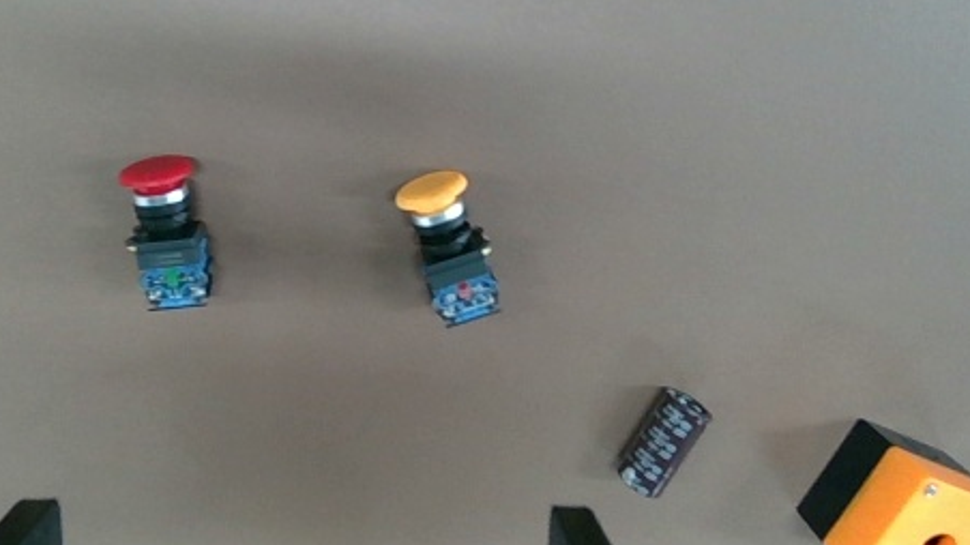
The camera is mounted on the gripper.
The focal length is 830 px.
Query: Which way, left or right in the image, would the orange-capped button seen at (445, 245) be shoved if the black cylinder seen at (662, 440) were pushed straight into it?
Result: left
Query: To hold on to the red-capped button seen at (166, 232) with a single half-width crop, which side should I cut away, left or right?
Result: right
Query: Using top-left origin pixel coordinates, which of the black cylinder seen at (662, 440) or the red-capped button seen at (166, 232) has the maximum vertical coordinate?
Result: the black cylinder
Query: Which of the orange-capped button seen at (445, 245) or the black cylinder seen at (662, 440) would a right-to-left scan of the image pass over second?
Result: the orange-capped button
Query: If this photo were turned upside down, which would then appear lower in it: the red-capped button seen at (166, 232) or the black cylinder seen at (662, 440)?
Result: the red-capped button
